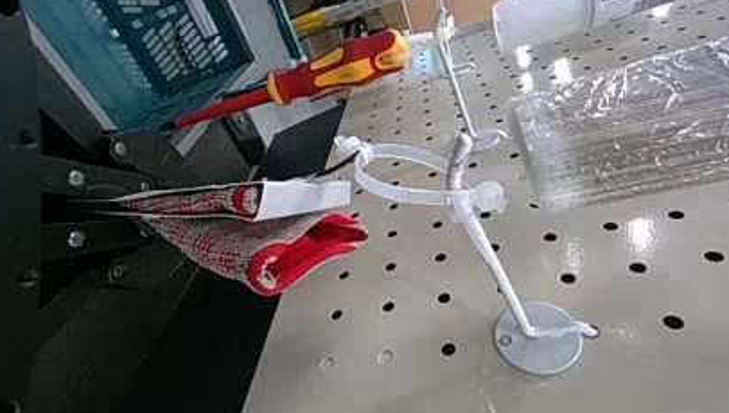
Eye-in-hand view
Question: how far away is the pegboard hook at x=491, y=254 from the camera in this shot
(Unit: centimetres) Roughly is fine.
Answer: Around 13 centimetres.

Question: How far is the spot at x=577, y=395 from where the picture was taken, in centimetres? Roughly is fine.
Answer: 14 centimetres or so.

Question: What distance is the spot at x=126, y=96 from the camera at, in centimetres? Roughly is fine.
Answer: The camera is 50 centimetres from the spot at x=126, y=96.

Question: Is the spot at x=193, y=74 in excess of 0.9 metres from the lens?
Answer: Nope.

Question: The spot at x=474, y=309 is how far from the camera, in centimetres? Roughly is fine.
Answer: About 18 centimetres from the camera.

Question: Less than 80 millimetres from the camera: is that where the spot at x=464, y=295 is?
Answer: Nope.

